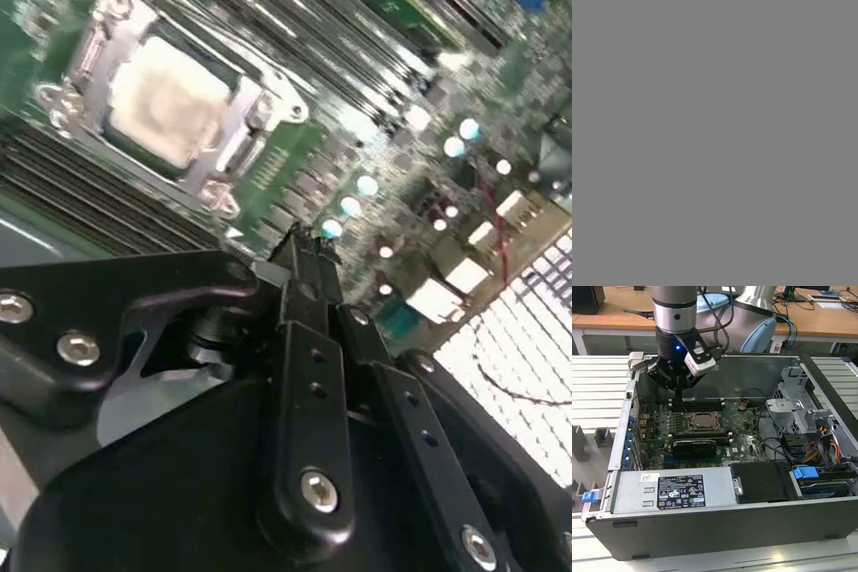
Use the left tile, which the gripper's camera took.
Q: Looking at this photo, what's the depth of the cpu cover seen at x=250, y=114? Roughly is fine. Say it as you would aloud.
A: Twenty centimetres.
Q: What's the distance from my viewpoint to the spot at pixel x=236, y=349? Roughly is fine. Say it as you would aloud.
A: Eleven centimetres.
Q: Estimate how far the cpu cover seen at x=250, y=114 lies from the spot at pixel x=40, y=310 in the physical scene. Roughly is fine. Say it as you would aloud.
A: Sixteen centimetres.
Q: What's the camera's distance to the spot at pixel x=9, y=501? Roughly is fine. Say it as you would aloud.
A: Six centimetres.
